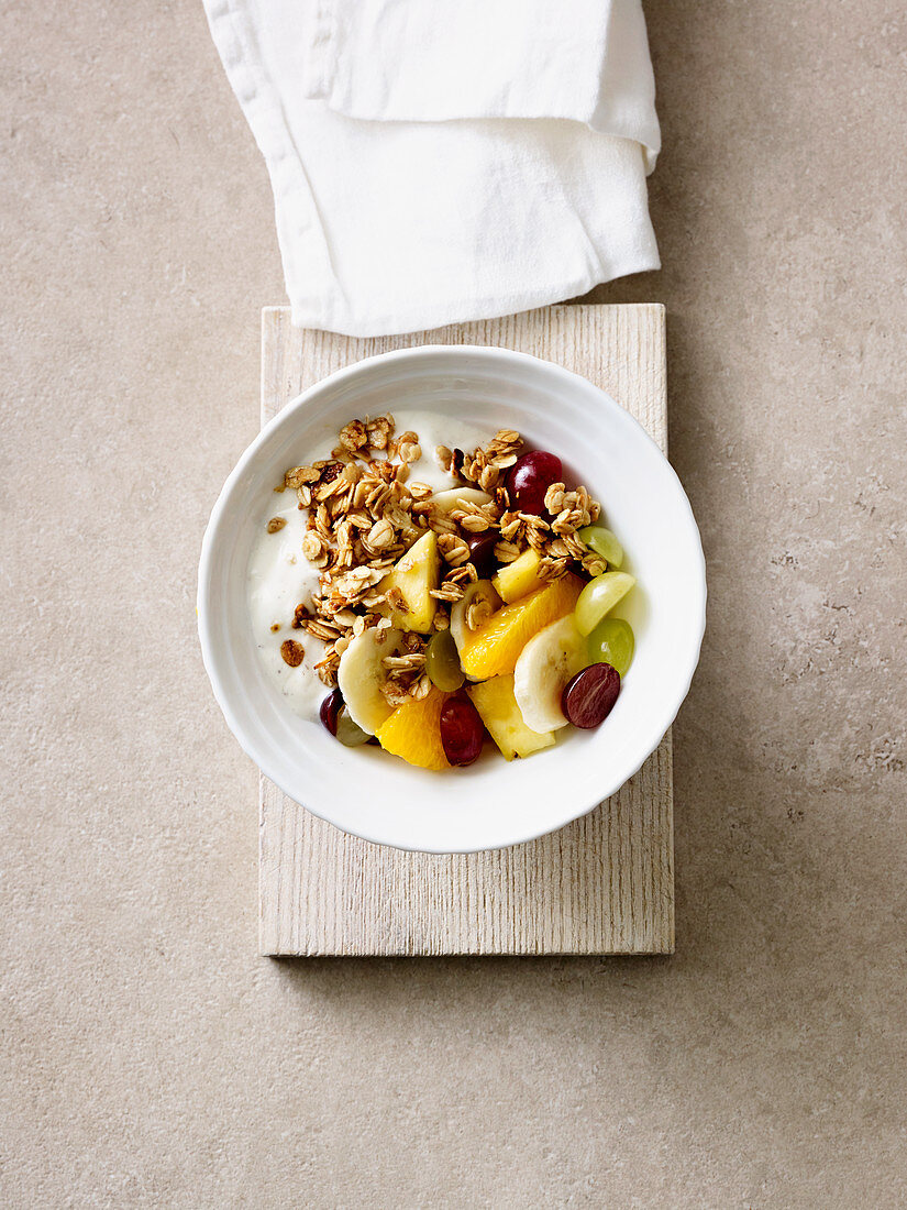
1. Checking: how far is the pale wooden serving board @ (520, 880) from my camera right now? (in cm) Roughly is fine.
~52 centimeters
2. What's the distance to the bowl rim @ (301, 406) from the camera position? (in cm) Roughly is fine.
~45 centimeters
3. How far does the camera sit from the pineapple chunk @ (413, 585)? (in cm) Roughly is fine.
~45 centimeters
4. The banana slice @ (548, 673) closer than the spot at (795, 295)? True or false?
true
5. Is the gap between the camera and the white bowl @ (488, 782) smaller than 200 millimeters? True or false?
false
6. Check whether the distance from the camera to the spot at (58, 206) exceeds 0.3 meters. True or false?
true
